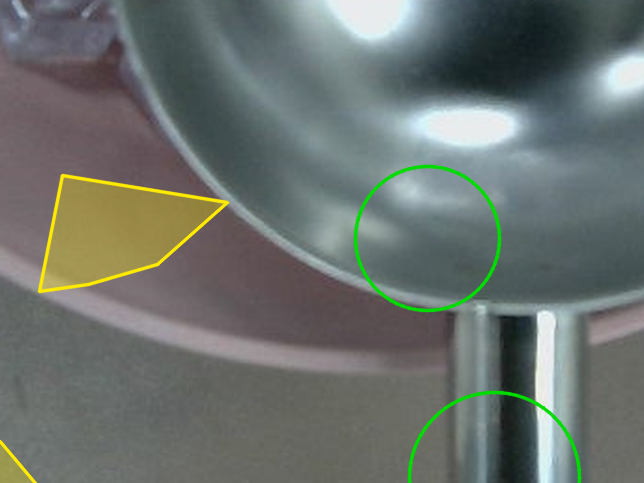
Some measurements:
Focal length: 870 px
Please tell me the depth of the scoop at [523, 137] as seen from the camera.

11cm

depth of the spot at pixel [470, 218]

11cm

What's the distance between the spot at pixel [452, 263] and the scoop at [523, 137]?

2cm

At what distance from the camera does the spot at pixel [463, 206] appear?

11cm

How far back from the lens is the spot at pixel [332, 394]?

24cm

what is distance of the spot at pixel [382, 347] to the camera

12cm

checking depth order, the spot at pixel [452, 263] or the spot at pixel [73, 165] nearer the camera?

The spot at pixel [452, 263]

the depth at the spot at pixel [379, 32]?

12cm

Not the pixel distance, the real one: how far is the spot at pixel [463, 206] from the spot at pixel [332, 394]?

14cm

